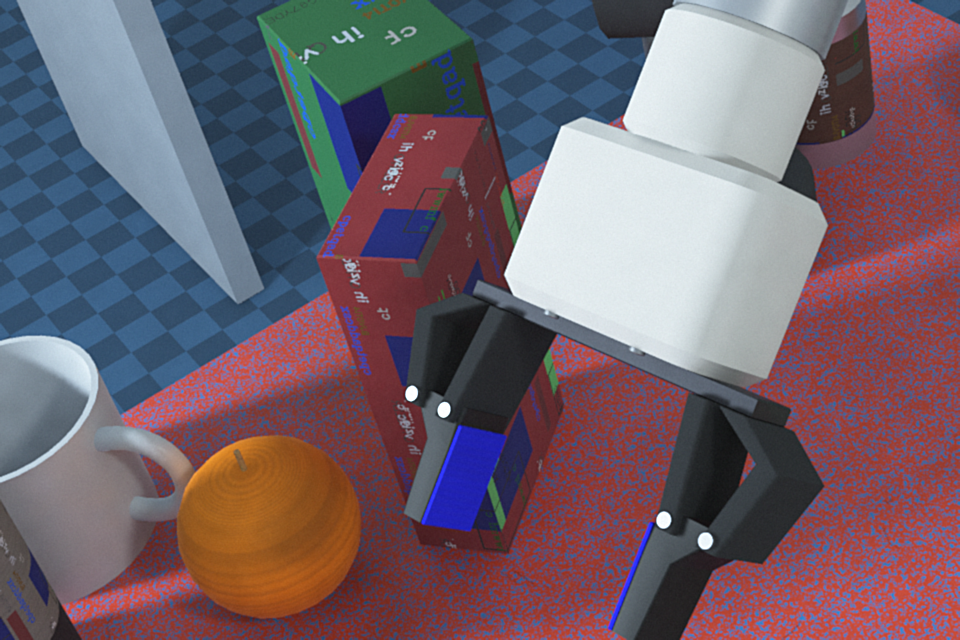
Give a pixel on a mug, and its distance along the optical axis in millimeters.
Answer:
(83, 477), 739 millimeters

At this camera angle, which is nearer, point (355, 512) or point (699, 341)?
point (699, 341)

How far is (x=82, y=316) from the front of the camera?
7.684 feet

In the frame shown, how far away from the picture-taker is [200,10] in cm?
286.4

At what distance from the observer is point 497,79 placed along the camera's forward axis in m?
2.539

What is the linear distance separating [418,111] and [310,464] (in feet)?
0.504

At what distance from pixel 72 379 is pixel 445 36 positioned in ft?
0.735

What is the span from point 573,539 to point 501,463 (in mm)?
45

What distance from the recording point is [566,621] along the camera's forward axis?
0.702 metres

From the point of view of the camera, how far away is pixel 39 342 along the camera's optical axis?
0.780 metres

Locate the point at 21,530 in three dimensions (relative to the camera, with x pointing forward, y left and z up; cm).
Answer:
(73.6, 18.8, -8.6)

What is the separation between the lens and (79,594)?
0.766 metres

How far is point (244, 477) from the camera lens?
2.301 ft

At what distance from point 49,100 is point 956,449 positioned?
2.243 m

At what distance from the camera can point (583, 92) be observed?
247.0 cm

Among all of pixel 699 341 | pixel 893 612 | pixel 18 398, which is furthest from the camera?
pixel 18 398

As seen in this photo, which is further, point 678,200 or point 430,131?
point 430,131

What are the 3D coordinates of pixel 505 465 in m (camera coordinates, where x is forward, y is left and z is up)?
(0.724, -0.010, -0.059)
